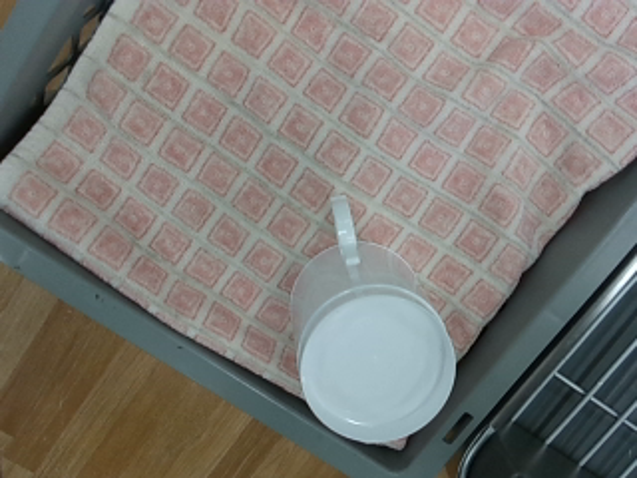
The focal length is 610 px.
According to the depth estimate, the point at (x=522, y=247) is 32.0 centimetres from the camera.
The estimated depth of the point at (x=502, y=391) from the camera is 31.9 centimetres.
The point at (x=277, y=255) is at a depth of 31.6 centimetres.
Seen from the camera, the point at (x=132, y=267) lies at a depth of 30.5 centimetres.
